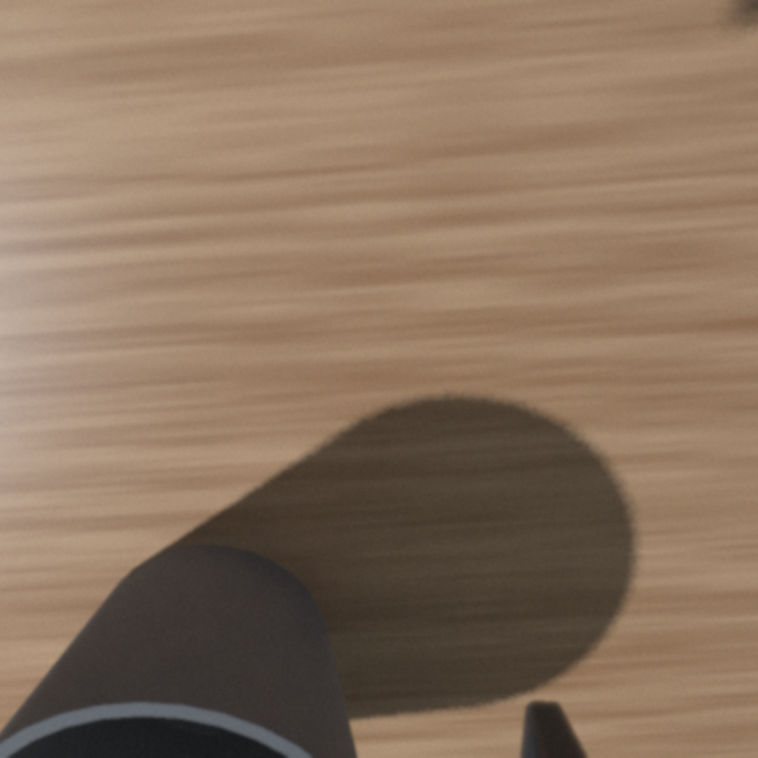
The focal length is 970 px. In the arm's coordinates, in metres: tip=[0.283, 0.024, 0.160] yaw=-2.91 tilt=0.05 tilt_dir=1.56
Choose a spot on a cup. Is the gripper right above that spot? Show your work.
Cup: pixel (191, 664)
Going straight down, the gripper lands at: (302, 307)
Gap right in the picture: about -0.017 m
Gap up in the picture: about -0.055 m
Picture right, in the arm's axes = (cos(yaw), sin(yaw)) = (cos(-2.91), sin(-2.91)) = (-0.973, -0.230)
Picture up, in the arm's axes = (-sin(yaw), cos(yaw)) = (0.230, -0.973)
Move = gap right * picture right + gap up * picture up = -0.017 * (-0.973, -0.230) + (-0.055) * (0.230, -0.973) = (0.004, 0.057) m
Target = tip + move = (0.283, 0.024) + (0.004, 0.057) = (0.287, 0.081) m
Distance to move = sqrt(0.004^2 + 0.057^2) = 0.057 m
Lined up (within 0.02 m)? 0.057 >= 0.02, so no
